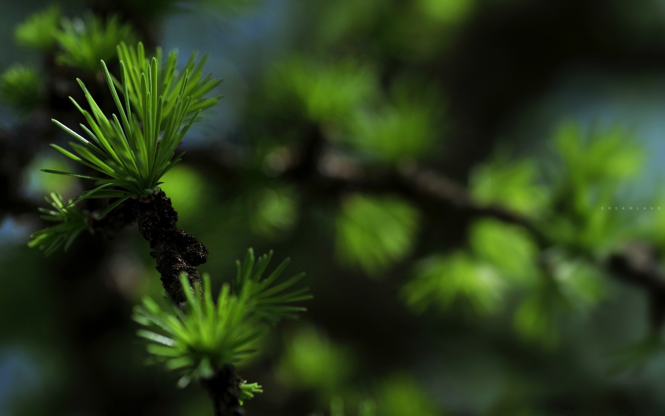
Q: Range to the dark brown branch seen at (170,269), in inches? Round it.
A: 5 inches from the camera.
